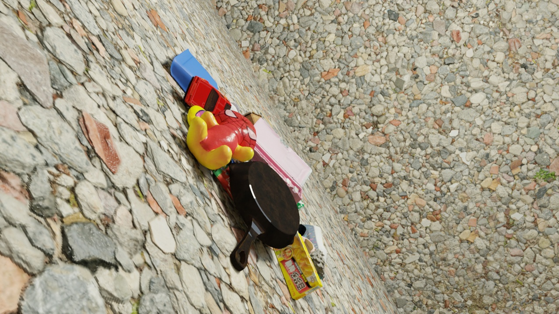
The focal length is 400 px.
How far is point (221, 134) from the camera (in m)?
0.875
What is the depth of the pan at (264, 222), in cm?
89.2
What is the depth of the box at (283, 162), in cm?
113.7
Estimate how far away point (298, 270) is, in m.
0.976
